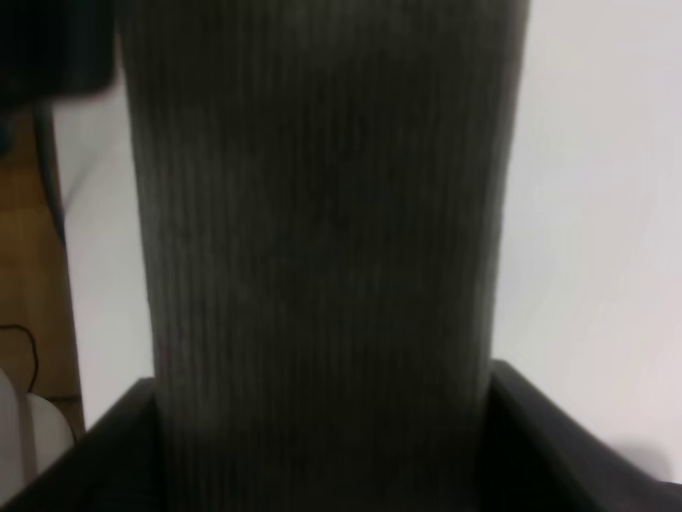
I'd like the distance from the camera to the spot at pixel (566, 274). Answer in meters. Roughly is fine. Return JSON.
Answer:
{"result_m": 0.37}
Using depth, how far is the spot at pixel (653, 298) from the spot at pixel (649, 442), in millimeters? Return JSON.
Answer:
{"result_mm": 79}
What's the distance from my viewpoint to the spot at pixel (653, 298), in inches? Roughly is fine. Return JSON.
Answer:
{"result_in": 14}
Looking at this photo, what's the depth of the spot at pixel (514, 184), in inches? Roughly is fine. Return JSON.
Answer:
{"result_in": 15}
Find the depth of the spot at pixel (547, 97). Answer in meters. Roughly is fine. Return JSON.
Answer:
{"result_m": 0.39}
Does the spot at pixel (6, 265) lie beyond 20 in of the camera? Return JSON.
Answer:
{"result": true}
